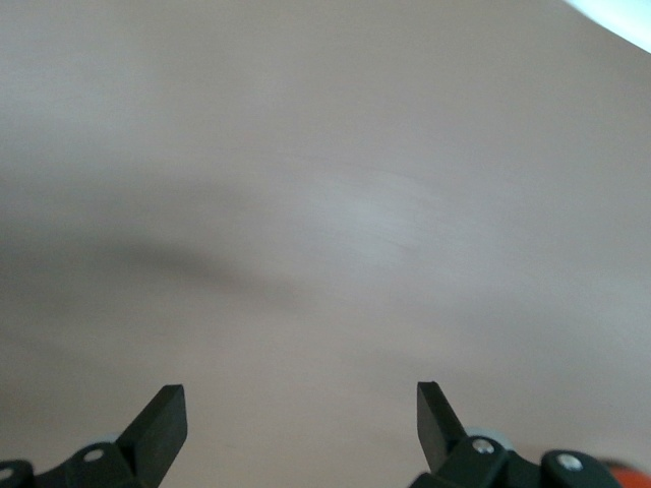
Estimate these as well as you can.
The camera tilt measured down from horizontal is 78 deg.
